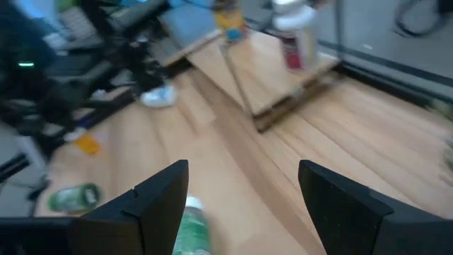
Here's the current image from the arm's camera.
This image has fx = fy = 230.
Aim at the white cap at (x=192, y=201) image vertical direction = down
fingers to the white cap at (x=192, y=201) forward along the gripper's pointing direction = 17 cm
lateral correction for the white cap at (x=192, y=201) = left
